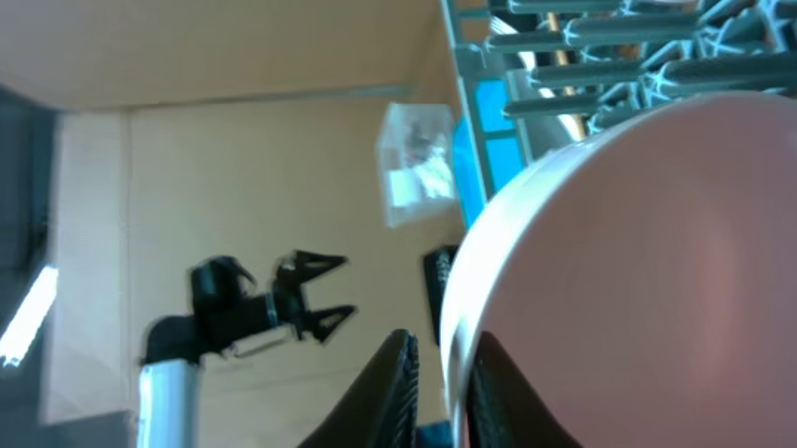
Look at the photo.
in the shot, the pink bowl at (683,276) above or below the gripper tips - Above.
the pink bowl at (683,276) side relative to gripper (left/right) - Right.
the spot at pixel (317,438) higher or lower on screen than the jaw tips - Lower.
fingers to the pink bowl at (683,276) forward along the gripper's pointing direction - 5.0 centimeters.
